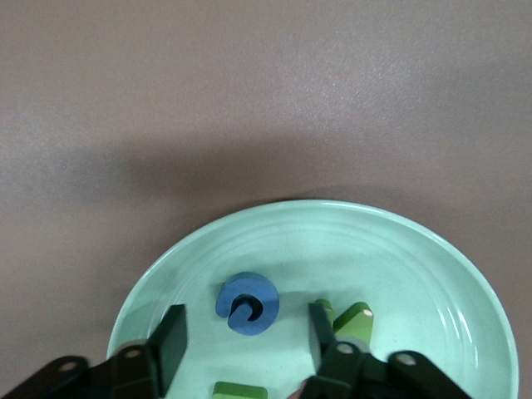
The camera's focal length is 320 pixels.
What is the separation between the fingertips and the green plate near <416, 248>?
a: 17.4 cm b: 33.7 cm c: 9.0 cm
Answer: c
